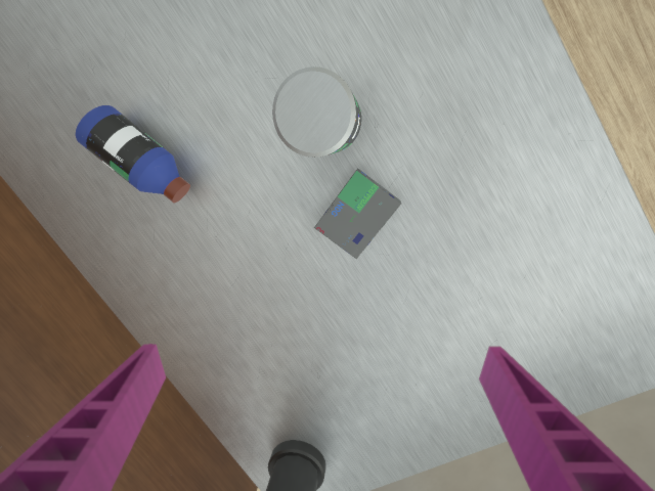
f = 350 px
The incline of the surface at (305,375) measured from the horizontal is 0 degrees.
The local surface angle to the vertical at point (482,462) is 0 degrees.
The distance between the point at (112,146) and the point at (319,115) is 251 millimeters.
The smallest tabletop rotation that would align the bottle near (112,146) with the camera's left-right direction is 39 degrees.
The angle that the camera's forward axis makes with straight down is 18 degrees.
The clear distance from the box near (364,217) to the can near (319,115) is 26 millimeters.
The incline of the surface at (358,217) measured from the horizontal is 0 degrees.
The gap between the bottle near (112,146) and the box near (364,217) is 161 millimeters.
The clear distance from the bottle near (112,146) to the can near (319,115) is 146 millimeters.
